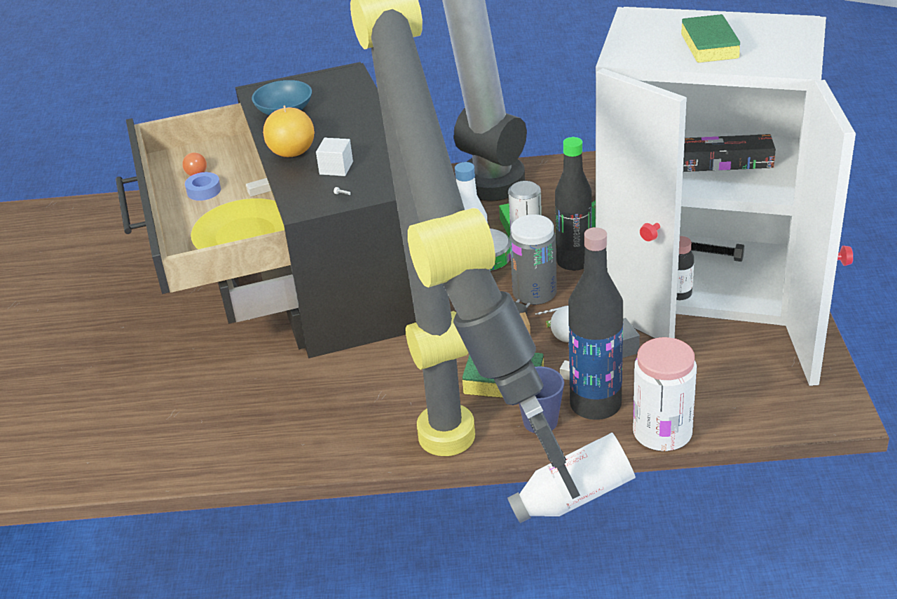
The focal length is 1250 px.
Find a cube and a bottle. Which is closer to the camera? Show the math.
Cube: at (334, 156), depth ≈ 189.3 cm
Bottle: at (596, 335), depth ≈ 171.8 cm
Compare the depths: 171.8 < 189.3
Closer: bottle
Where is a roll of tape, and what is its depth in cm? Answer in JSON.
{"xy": [198, 189], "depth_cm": 202.5}
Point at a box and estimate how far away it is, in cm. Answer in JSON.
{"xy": [729, 153], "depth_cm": 188.7}
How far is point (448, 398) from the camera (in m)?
1.731
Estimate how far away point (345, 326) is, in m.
1.955
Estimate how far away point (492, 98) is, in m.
2.174
